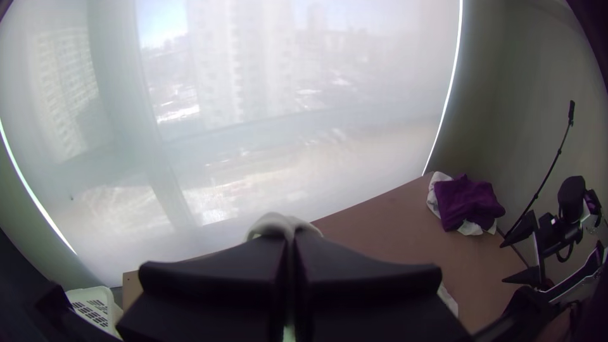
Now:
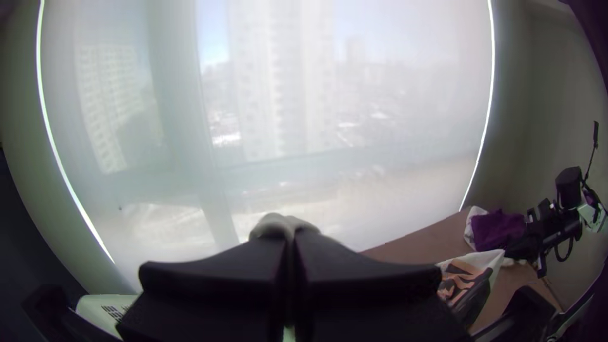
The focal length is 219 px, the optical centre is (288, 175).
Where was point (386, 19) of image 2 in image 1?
out of view
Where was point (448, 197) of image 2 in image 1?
[409, 161]
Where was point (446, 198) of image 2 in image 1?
[406, 163]
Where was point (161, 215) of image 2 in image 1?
[110, 199]
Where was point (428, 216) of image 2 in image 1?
[388, 181]
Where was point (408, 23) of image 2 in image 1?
out of view
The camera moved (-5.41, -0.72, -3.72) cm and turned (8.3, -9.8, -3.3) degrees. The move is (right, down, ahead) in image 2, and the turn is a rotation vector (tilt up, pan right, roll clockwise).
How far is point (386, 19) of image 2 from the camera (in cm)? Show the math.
In image 1: out of view, so can't triangulate
Estimated depth ~ 50.7 cm
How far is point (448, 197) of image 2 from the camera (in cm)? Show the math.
In image 1: (409, 161)
Lens distortion: too large to triangulate
Estimated depth ~ 93.2 cm
